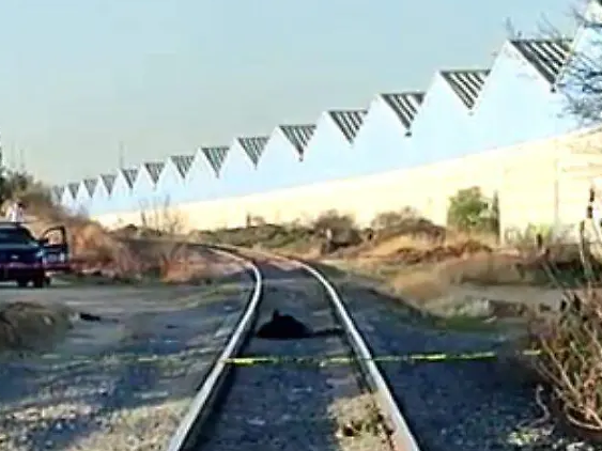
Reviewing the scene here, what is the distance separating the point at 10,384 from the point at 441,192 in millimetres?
53047

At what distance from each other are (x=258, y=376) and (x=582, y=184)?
32.0m

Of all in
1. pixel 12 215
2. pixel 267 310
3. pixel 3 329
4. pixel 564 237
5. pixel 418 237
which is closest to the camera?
pixel 3 329

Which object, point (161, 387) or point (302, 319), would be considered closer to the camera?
point (161, 387)

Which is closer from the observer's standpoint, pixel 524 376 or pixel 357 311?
pixel 524 376

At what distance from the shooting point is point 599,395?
541 inches

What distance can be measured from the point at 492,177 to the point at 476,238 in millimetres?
3980

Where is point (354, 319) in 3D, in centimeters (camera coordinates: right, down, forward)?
(90, 159, 2859)

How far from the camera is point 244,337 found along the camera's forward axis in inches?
965

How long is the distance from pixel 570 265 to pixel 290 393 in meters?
5.55

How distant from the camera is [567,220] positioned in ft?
169

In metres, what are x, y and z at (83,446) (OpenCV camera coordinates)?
(-1.80, 1.84, 13.93)

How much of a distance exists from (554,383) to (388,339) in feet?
29.3

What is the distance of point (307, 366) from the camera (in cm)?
1994

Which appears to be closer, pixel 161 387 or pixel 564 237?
pixel 161 387

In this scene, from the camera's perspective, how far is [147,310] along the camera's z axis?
35441 mm

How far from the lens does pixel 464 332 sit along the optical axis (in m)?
27.3

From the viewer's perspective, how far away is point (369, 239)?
71.3 metres

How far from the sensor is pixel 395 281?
47416mm

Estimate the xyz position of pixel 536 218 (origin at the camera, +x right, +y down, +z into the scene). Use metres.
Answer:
(7.87, -0.23, 56.80)

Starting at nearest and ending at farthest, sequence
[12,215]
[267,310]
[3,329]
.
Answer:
[3,329]
[267,310]
[12,215]

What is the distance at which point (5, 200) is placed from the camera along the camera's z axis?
30.0 m

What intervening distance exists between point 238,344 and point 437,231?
43801mm
